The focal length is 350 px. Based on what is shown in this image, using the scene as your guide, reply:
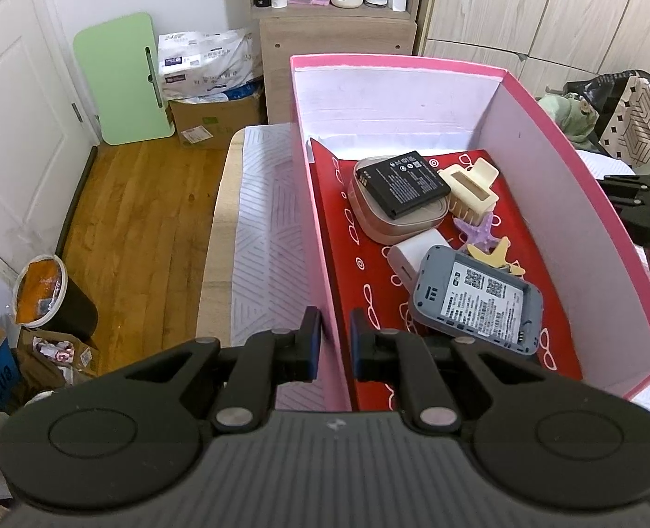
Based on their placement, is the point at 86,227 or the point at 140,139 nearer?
the point at 86,227

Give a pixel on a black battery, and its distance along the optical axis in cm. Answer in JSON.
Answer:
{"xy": [404, 183], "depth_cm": 27.0}

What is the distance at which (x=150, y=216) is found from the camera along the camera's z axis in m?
1.19

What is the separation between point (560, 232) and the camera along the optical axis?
243 millimetres

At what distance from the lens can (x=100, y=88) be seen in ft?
3.73

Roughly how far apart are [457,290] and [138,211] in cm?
128.1

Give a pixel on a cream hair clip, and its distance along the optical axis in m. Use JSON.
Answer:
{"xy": [471, 190], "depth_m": 0.286}

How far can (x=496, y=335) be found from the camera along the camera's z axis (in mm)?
217

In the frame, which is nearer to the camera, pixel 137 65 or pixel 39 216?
pixel 39 216

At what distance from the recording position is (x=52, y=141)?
1.02m

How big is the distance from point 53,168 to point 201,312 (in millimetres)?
1329

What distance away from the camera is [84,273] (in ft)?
3.48

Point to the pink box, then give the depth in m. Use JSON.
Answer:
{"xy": [625, 246], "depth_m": 0.174}

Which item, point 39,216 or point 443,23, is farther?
point 39,216

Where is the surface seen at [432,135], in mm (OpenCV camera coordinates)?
(112, -131, 332)

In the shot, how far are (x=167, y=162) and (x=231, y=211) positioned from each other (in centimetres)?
123.0

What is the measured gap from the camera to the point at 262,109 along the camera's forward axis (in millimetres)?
1228

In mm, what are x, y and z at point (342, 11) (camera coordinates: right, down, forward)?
(46, -721, 813)

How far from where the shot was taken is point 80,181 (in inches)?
48.56

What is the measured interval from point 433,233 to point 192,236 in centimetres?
104.5

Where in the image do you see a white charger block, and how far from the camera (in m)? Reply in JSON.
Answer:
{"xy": [413, 255], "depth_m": 0.247}

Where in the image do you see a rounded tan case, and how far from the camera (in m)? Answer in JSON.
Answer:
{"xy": [374, 222], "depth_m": 0.260}
